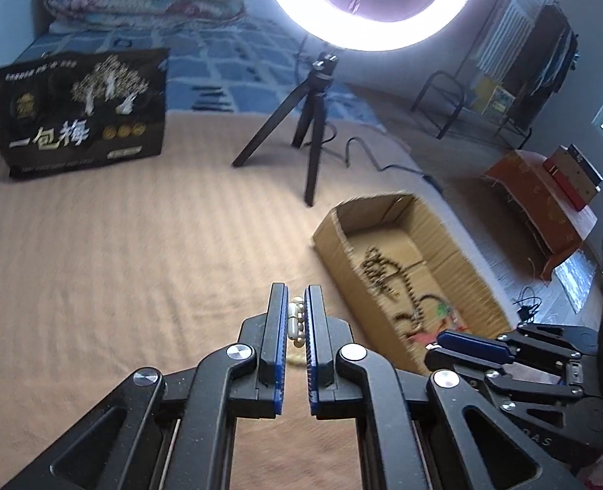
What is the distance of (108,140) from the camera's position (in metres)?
0.305

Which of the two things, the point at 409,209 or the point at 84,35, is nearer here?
the point at 409,209

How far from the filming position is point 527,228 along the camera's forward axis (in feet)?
4.677

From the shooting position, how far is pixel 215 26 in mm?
806

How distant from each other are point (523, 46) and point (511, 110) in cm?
59.0

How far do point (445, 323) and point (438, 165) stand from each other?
1.313 metres

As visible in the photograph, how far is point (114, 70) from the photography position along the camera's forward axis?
0.255 meters

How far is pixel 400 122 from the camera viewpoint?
1.620 metres

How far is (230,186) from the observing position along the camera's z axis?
1.280ft

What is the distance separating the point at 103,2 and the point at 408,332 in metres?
1.118

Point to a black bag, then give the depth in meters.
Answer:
[81,114], 0.265 meters

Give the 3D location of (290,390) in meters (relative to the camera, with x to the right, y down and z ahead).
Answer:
(-0.009, 0.137, 0.259)

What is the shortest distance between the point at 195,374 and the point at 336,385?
37 mm

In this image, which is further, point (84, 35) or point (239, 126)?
point (84, 35)

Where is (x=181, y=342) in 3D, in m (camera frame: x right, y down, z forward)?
(-0.109, 0.091, 0.251)

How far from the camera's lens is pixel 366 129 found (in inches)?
25.12

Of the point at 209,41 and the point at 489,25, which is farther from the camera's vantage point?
the point at 489,25

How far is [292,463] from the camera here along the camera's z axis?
0.216 meters
